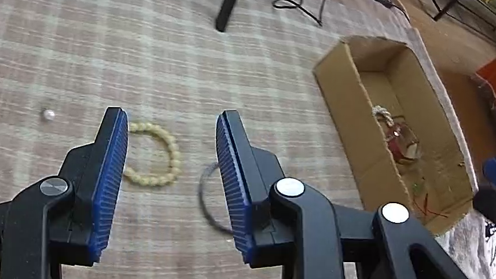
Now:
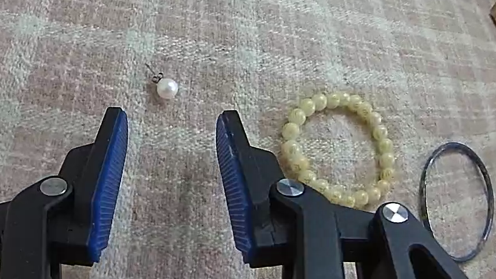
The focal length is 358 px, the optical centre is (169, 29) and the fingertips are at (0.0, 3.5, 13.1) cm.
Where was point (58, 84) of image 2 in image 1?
out of view
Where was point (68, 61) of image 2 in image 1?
[1, 98]
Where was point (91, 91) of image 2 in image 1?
[12, 113]
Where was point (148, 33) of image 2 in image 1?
[42, 85]
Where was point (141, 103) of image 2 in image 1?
[37, 121]
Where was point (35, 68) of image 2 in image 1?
out of view
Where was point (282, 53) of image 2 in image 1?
[114, 99]
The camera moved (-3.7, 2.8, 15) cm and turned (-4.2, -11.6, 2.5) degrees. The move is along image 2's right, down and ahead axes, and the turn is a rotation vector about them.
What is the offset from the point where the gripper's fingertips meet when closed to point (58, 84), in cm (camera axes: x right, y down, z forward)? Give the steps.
Match in image 1: out of view, so can't triangulate
Estimated depth ≈ 13.9 cm
Right of the camera ≈ -4.5 cm
Down from the camera ≈ 2.2 cm
From the fingertips = (right, down, depth) - fingertips = (-4.5, 2.2, 13.9) - (0.0, 3.5, 13.1) = (-4.5, -1.3, 0.8) cm
Between the fingers? maybe
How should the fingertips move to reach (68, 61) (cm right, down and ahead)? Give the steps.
Match in image 1: (1, 98)
Lens distortion: too large to triangulate
Estimated depth ≈ 14.6 cm
Right of the camera = (x - centre x) · depth / focal length = (68 - 169) · 14.6 / 358 = -4.1 cm
Down from the camera = (y - centre y) · depth / focal length = (61 - 29) · 14.6 / 358 = 1.3 cm
From the fingertips = (right, down, depth) - fingertips = (-4.1, 1.3, 14.6) - (0.0, 3.5, 13.1) = (-4.1, -2.2, 1.5) cm
Between the fingers? no
